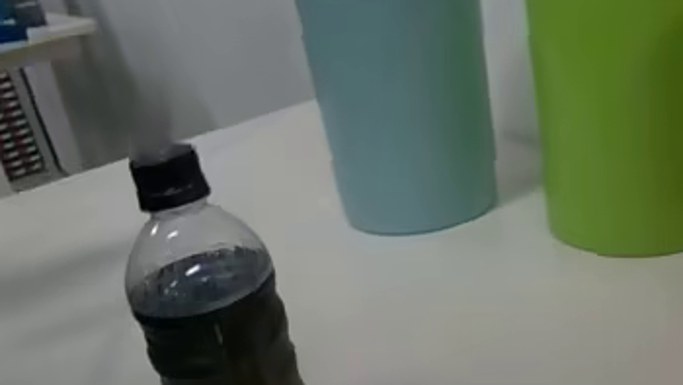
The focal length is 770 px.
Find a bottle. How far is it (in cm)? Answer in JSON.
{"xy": [223, 358], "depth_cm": 35.0}
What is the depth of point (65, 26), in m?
1.632
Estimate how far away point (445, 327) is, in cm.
53.4
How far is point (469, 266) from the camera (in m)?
0.611
